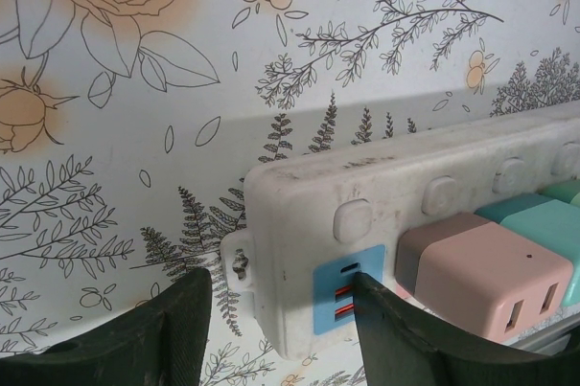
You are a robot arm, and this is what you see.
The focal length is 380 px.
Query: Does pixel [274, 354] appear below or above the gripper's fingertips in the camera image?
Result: below
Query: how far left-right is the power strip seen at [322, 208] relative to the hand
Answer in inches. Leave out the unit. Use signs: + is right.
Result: 0.5
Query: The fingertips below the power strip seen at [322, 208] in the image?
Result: yes
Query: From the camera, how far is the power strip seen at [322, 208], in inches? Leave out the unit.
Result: 5.0
